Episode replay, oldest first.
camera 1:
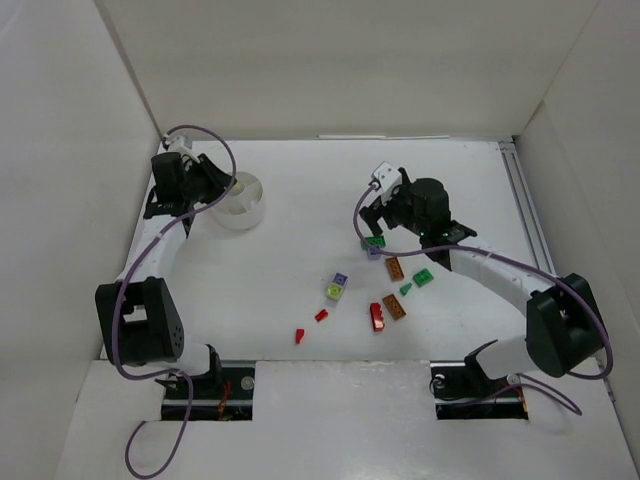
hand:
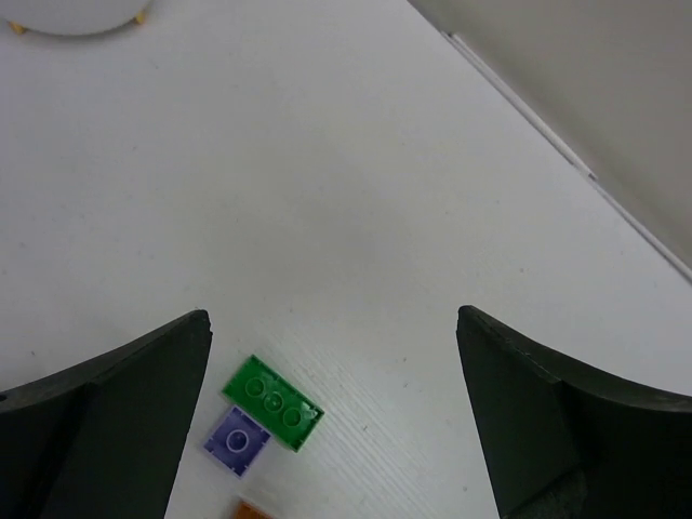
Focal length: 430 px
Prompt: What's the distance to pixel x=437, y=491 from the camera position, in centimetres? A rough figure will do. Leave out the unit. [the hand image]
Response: 30

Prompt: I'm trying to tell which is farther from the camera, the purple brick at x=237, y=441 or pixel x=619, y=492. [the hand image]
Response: purple brick at x=237, y=441

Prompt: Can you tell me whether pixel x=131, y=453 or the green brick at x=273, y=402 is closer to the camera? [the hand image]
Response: pixel x=131, y=453

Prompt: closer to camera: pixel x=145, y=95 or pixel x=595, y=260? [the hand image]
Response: pixel x=145, y=95

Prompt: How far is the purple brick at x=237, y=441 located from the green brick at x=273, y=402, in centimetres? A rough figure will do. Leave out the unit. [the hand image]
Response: 3

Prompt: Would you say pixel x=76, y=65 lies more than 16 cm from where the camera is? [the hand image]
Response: yes

